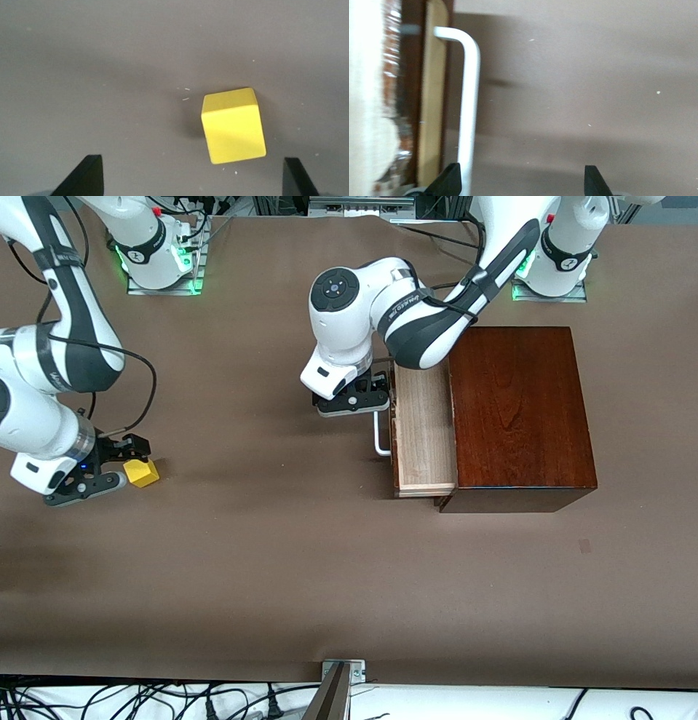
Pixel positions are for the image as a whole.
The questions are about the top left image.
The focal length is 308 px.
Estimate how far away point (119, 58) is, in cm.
30.4
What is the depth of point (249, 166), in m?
0.32
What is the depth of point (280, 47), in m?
0.30
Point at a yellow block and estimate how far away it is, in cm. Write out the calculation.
Location: (234, 125)
Opposite edges: (226, 91), (238, 161)
Apparent size = √((238 - 226)² + (161 - 91)²) = 71 px
True size ≈ 6.4 cm
Distance from the camera = focal length × true size / apparent size = 308 × 6.4 / 71 = 27.8 cm
